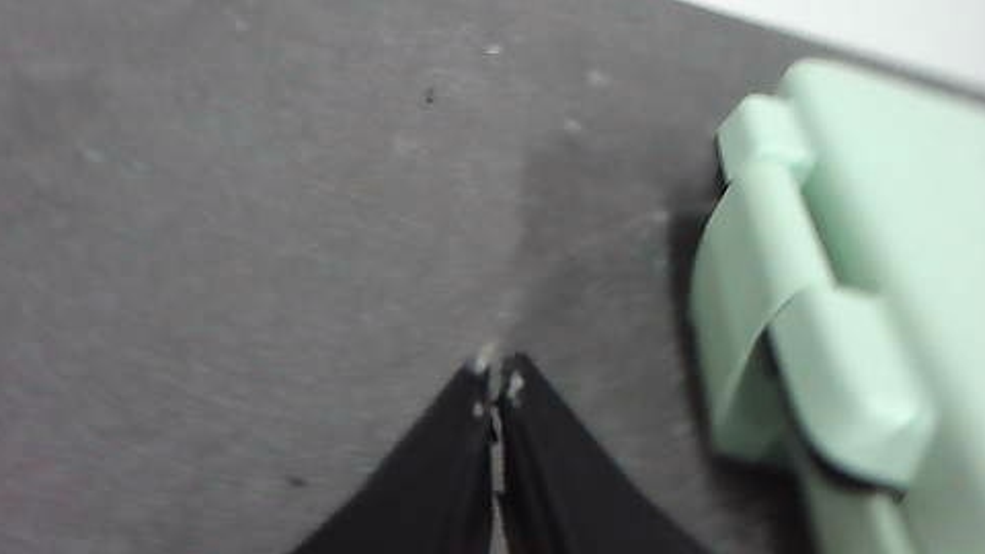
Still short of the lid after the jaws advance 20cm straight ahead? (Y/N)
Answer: N.
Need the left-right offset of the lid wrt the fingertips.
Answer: Right: 12.9cm.
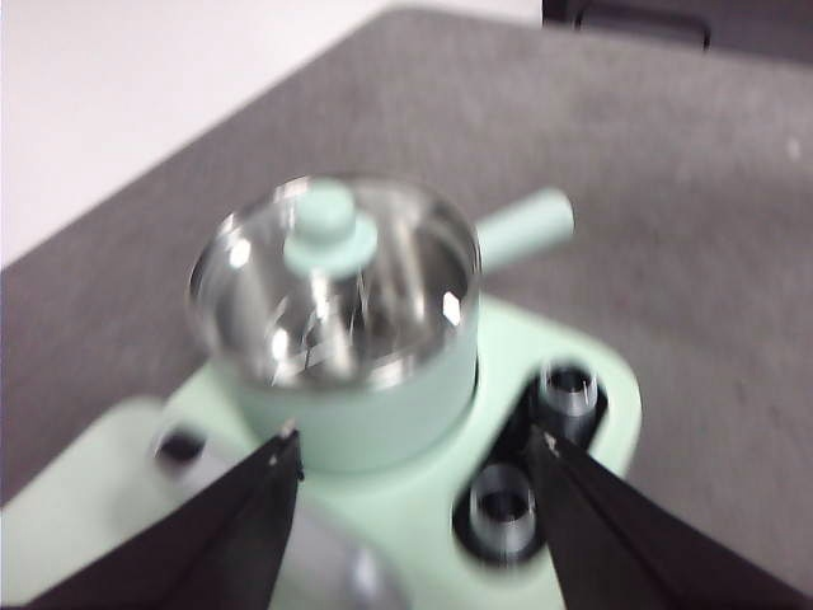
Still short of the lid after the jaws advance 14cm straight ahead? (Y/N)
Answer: Y.
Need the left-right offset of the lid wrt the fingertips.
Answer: Left: 2.8cm.
